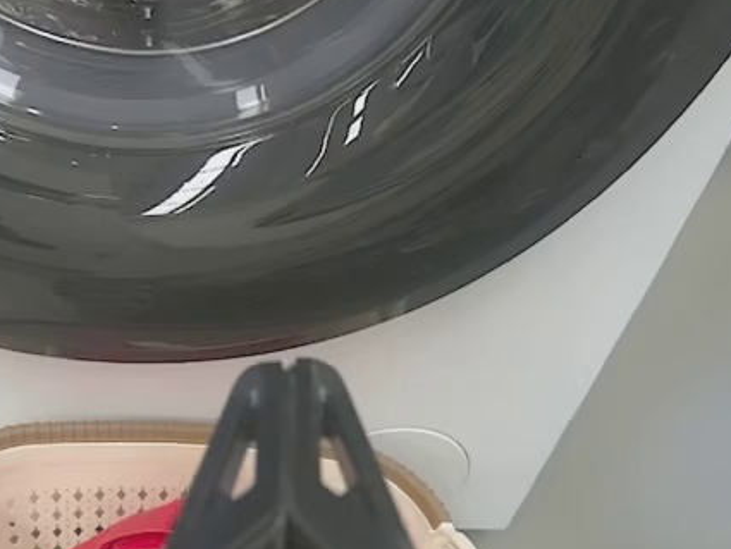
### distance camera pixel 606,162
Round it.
0.38 m

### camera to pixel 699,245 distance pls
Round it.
1.10 m

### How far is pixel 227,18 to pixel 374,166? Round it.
0.10 m

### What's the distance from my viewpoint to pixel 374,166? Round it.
0.39 m

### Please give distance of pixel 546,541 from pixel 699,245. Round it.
0.57 m

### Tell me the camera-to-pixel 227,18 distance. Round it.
0.39 m

